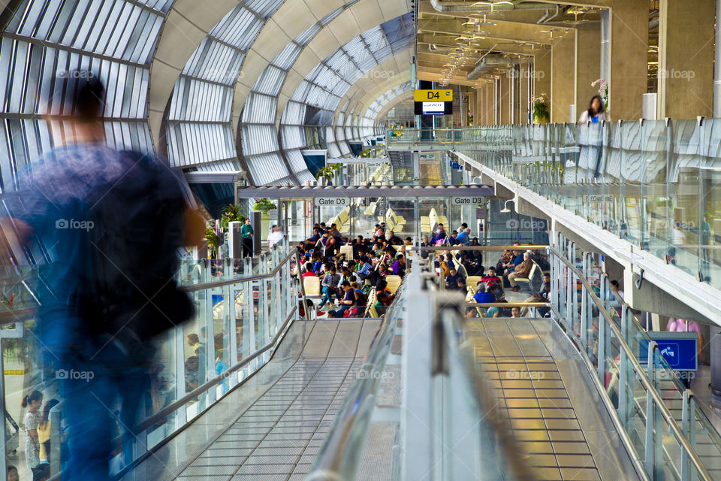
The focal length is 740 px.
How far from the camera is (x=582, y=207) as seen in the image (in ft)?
37.5

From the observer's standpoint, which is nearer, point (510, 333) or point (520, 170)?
point (510, 333)

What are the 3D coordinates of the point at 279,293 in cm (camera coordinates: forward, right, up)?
(948, -105, -68)

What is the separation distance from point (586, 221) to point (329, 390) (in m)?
5.94

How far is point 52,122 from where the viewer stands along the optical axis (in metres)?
16.4

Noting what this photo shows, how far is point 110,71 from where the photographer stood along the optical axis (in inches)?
908

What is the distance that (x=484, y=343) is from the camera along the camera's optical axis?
804 centimetres

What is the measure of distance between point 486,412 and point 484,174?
3154 cm

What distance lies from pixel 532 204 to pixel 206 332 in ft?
40.8

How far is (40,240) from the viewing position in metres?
2.80

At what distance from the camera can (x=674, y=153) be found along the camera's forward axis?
686cm

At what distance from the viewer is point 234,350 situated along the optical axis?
7027 mm

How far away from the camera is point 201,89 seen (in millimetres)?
33438

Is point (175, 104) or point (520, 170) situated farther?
point (175, 104)

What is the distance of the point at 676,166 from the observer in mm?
6777

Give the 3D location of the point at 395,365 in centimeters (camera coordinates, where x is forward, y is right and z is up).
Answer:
(206, 10, -35)

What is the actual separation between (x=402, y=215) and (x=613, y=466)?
26015 millimetres

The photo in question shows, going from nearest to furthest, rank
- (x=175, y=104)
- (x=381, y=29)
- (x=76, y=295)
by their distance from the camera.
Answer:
(x=76, y=295)
(x=175, y=104)
(x=381, y=29)

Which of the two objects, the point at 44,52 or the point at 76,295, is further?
the point at 44,52

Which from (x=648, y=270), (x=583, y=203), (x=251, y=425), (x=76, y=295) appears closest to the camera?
(x=76, y=295)

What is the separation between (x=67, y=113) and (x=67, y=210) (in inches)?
31.1

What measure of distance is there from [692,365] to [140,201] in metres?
10.4

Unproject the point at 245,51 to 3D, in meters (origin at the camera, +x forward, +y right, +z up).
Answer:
(36.12, -5.63, 9.23)
